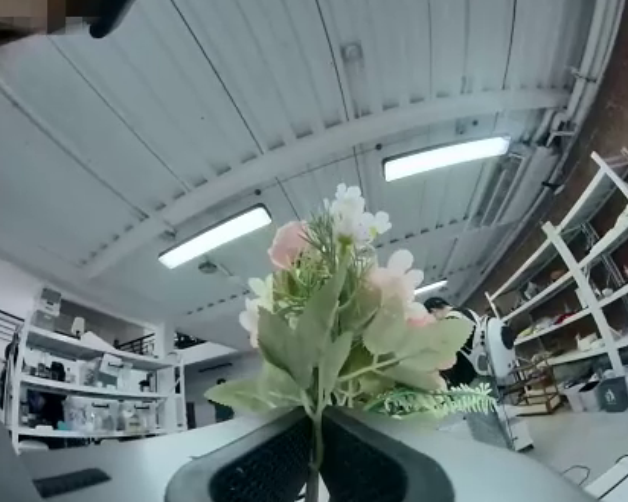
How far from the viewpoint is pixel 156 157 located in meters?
1.557

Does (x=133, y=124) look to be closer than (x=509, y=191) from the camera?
Yes

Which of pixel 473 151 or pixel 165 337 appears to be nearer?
pixel 473 151

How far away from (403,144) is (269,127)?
1.163 meters

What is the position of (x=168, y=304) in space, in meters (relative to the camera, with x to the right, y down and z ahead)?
(-2.336, 0.780, 3.268)

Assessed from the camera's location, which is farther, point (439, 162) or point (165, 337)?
point (165, 337)

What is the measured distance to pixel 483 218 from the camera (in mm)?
2732

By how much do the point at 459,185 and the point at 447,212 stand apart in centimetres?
49.5

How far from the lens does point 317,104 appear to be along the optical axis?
1584 mm

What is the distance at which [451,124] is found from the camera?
1832mm

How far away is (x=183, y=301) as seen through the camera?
3.302 metres

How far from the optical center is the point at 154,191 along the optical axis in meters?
1.775

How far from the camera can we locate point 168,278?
9.047ft

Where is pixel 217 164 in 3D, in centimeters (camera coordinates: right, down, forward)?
(-76.5, -71.2, 177.3)

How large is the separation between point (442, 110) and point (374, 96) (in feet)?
1.817

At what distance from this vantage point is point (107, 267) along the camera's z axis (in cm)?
203.0

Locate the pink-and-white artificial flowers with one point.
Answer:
(337,299)

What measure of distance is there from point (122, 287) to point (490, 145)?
4362mm
